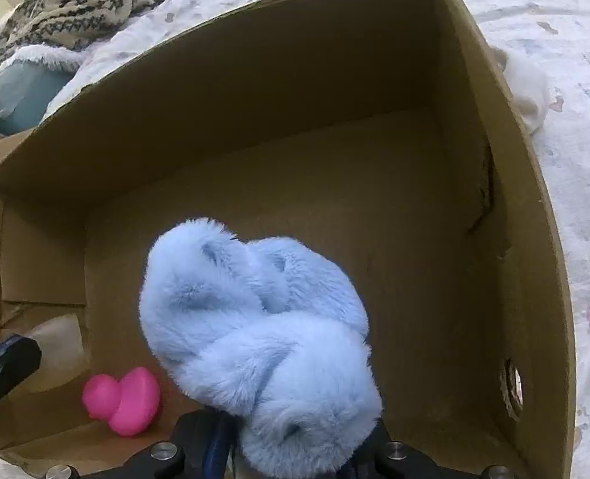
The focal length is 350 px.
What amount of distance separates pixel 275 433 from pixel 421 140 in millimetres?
171

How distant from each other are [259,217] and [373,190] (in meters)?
0.068

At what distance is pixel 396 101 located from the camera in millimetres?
179

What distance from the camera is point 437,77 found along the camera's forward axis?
0.152m

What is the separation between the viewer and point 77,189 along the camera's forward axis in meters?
0.219

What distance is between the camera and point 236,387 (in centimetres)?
7.2

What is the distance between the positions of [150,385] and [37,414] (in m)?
0.093

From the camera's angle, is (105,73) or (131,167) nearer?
(131,167)

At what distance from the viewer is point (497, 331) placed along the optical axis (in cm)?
12.8

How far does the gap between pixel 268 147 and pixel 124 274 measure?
0.136 metres

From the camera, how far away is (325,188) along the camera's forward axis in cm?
19.8

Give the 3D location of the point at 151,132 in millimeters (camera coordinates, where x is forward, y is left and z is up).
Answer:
(180, 79, 62)

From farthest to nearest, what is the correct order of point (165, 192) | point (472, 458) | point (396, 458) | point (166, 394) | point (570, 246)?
point (165, 192)
point (166, 394)
point (570, 246)
point (472, 458)
point (396, 458)

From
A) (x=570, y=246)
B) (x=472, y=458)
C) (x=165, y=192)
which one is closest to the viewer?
(x=472, y=458)

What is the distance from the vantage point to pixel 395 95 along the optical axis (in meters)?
0.173

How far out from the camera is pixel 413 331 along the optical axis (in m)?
0.168

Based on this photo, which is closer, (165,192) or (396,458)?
(396,458)

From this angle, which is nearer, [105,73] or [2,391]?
[2,391]

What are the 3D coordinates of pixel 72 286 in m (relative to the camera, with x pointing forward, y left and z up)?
(0.235, 0.174, -0.031)

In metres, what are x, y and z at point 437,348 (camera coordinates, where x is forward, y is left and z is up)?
(0.162, -0.073, -0.053)

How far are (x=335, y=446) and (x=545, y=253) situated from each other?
0.073 meters

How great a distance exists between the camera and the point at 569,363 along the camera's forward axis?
63 millimetres

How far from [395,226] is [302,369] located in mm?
126
